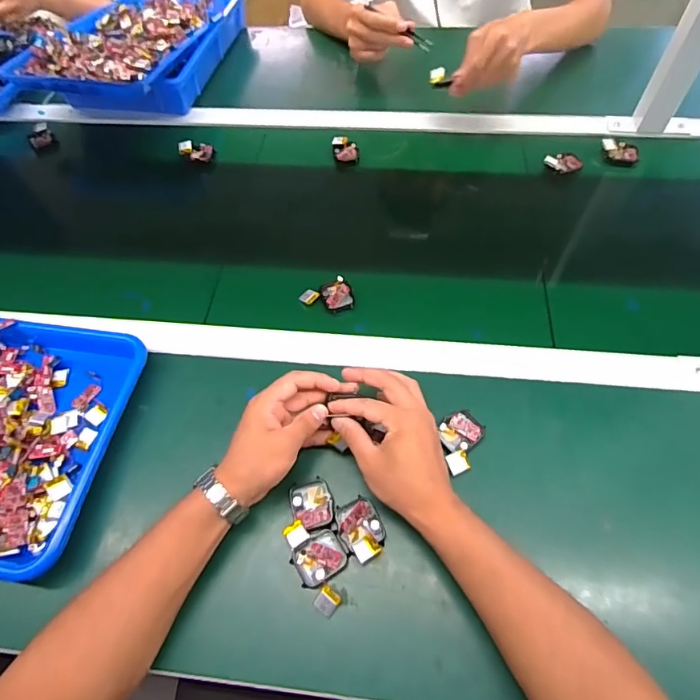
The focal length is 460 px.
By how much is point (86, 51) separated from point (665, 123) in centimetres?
86.2

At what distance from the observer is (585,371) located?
49.2 centimetres

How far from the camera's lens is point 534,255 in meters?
1.067

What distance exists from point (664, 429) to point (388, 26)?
65.7 centimetres

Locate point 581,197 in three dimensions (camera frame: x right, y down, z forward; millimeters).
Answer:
(461, -304, 925)

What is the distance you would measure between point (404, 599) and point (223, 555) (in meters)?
0.163

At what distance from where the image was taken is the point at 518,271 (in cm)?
111.0

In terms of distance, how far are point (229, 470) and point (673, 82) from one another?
29.64 inches

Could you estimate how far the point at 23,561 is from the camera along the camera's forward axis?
40.0 cm

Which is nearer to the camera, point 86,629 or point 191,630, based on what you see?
point 86,629

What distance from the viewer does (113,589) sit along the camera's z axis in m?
0.356

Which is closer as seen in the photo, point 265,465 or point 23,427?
point 265,465

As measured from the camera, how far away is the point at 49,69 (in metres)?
0.696

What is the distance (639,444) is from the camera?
0.451 metres

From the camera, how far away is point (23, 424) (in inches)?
18.36

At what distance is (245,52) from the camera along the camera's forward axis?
0.882 m

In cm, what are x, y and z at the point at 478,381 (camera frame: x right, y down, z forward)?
(13.7, 3.4, 49.4)

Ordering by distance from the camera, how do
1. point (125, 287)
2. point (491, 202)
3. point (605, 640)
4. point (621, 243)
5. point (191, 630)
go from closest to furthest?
point (605, 640)
point (191, 630)
point (125, 287)
point (621, 243)
point (491, 202)

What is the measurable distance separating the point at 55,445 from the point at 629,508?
0.552 metres

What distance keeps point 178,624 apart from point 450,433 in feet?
0.962

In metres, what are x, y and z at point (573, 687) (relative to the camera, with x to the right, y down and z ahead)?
(0.151, 0.229, 0.314)

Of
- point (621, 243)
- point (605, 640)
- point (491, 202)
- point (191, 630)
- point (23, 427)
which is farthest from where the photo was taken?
point (491, 202)

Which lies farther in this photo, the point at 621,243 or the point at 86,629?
the point at 621,243
